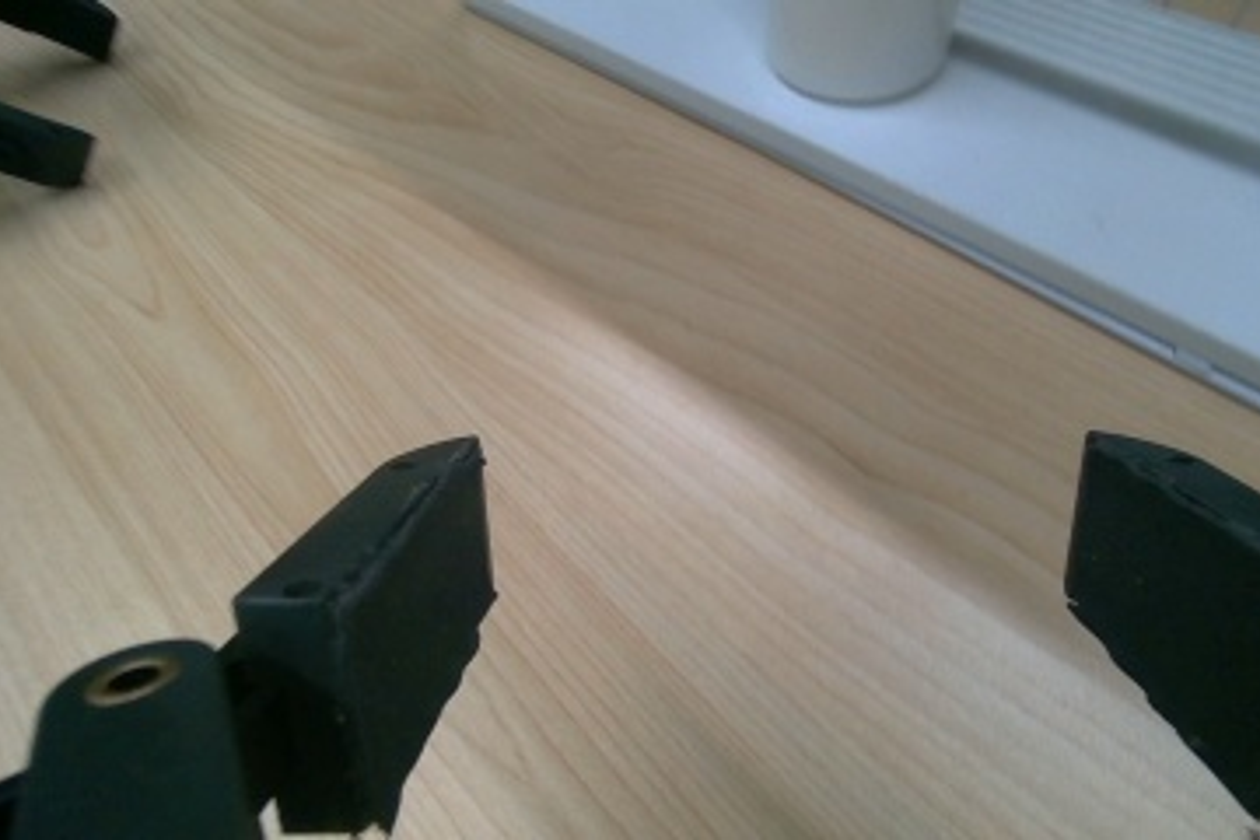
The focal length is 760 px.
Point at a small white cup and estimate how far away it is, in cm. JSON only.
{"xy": [855, 43], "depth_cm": 24.5}
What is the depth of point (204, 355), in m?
0.228
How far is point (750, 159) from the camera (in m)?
0.274
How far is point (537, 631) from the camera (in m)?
0.178
